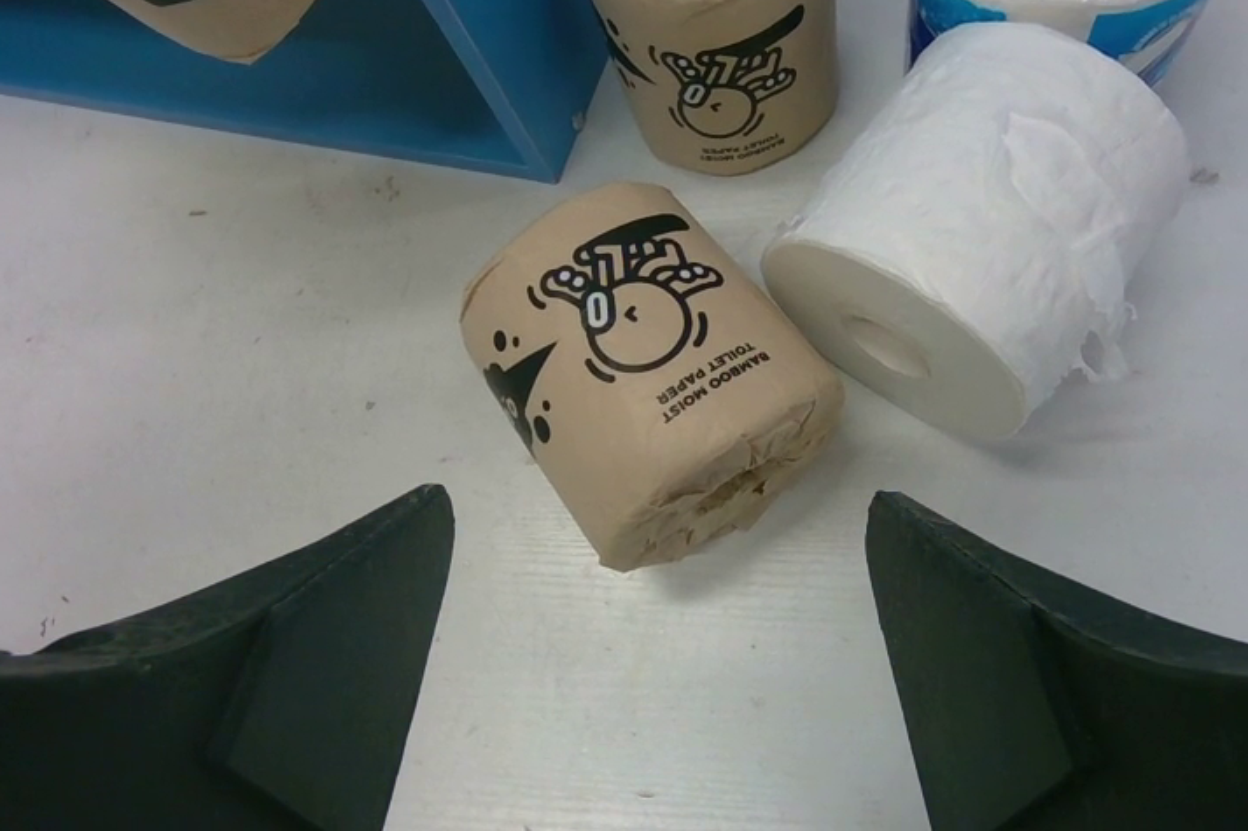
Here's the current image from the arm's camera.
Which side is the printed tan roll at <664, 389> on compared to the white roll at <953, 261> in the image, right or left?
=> left
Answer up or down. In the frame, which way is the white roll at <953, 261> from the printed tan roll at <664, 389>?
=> up
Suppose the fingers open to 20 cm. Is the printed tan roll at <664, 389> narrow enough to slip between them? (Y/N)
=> Y
